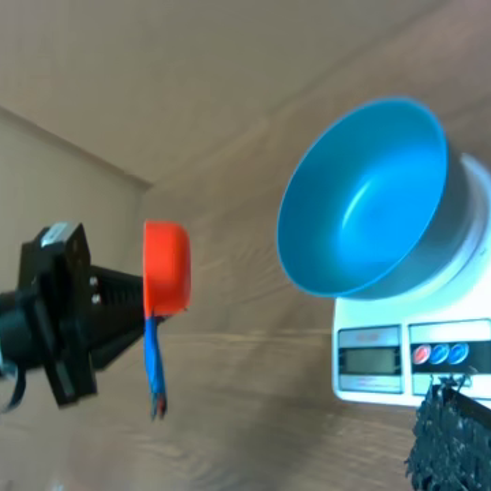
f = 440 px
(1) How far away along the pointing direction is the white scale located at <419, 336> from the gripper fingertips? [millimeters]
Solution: 213
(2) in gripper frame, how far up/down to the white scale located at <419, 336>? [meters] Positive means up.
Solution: -0.138
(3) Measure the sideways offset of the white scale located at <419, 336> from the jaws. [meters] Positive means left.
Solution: -0.164
